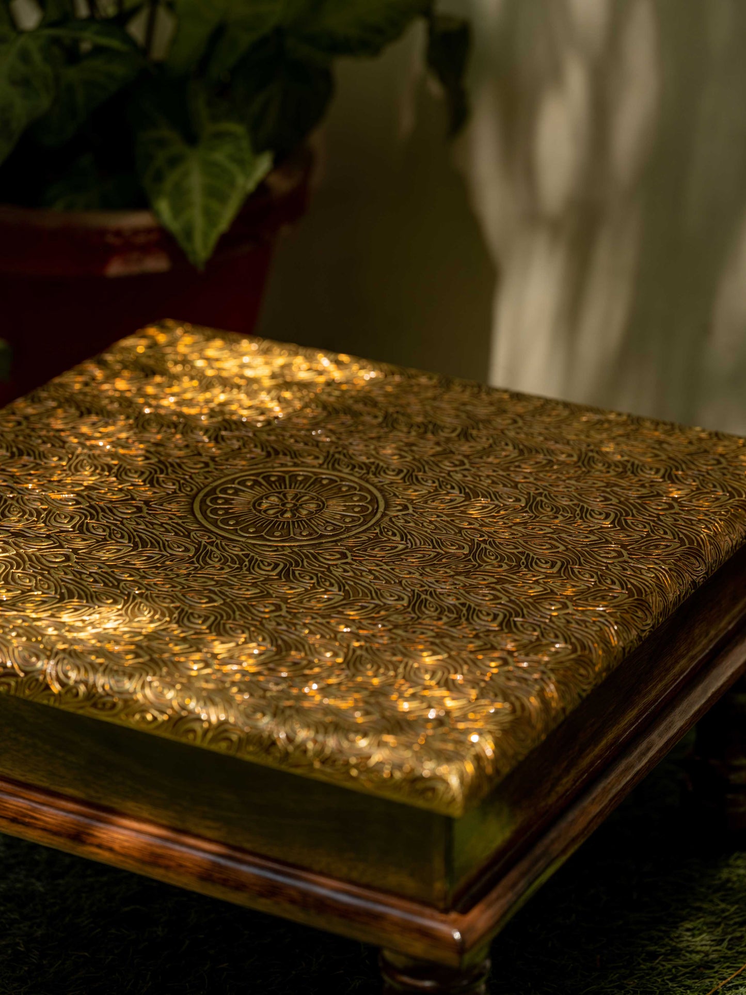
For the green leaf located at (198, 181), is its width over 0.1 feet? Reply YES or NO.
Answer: YES
